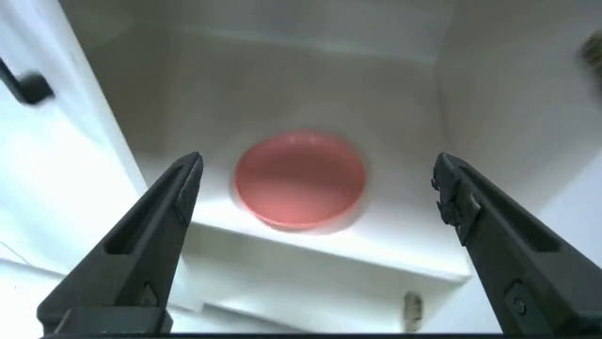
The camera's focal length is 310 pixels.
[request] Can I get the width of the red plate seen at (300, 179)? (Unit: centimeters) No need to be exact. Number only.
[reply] 17
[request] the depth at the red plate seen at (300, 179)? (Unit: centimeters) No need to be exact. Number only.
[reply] 40
